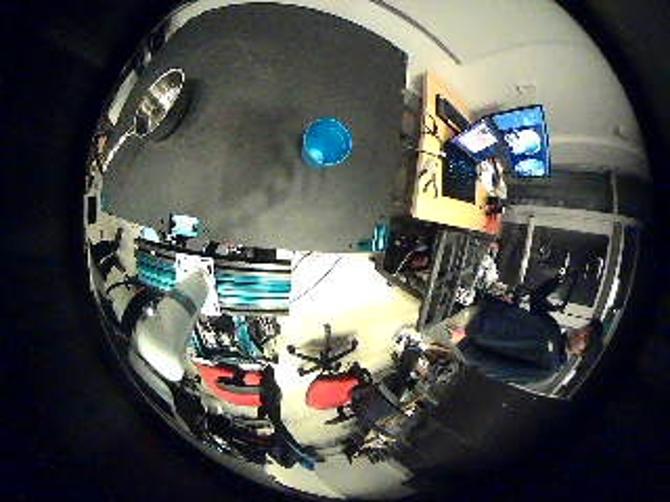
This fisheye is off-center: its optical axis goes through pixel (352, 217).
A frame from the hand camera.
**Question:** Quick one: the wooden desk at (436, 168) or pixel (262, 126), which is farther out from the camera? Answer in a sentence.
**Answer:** Of the two, pixel (262, 126) and the wooden desk at (436, 168), the farther is the wooden desk at (436, 168).

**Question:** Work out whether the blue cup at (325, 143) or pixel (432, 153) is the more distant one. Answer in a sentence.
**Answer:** Seen from the camera, of the blue cup at (325, 143) and pixel (432, 153) the further one is pixel (432, 153).

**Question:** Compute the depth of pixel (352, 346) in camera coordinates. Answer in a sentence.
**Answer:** Pixel (352, 346) has a depth from the camera of 139 cm.

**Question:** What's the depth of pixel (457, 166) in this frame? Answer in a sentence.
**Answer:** Pixel (457, 166) has a depth from the camera of 69 cm.

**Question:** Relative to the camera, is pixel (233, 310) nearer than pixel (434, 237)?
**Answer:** Yes.

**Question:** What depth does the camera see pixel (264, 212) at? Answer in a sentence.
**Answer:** Along the camera's viewing axis, pixel (264, 212) is 33 cm out.

